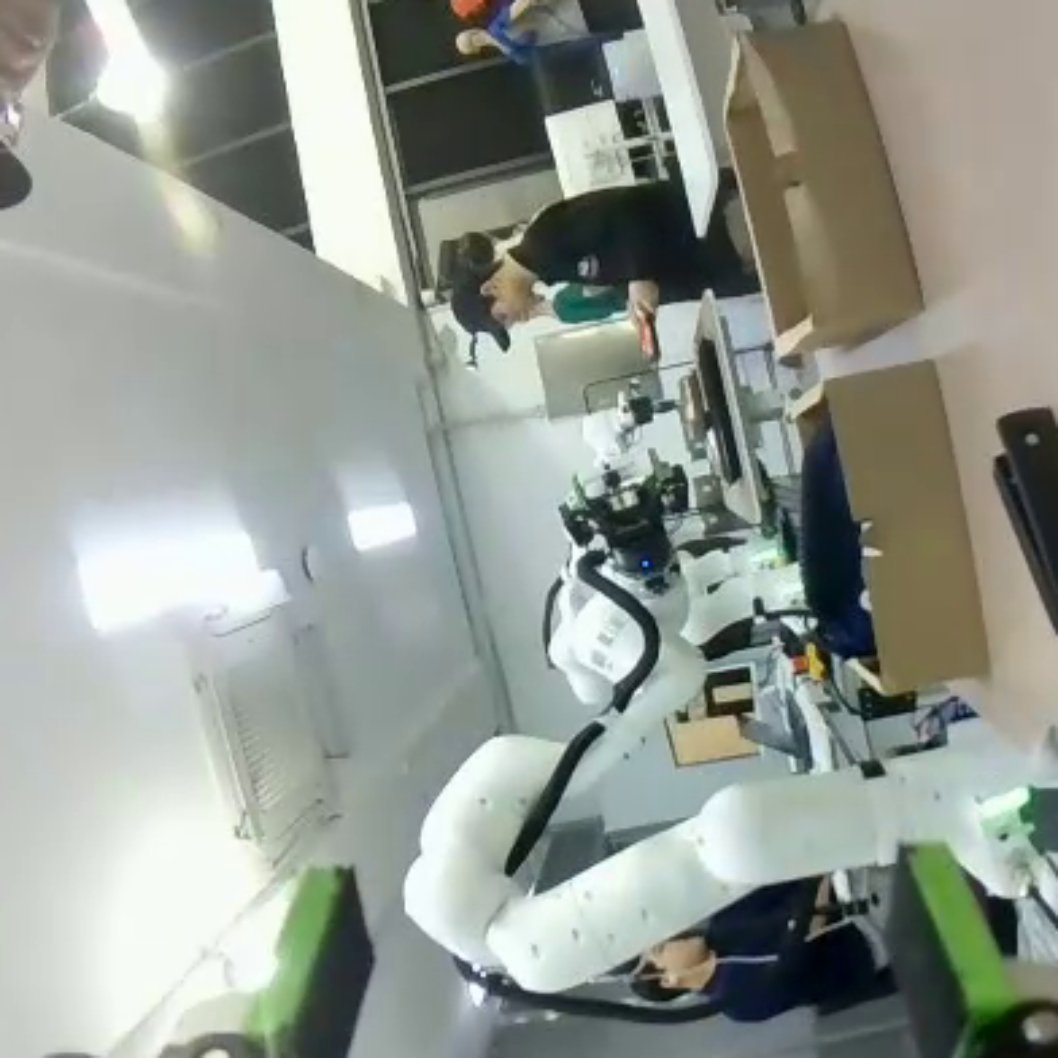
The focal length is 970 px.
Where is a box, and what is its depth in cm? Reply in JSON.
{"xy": [892, 430], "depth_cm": 67.0}
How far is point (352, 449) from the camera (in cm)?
460.1
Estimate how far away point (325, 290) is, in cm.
470.8
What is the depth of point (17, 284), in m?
2.253
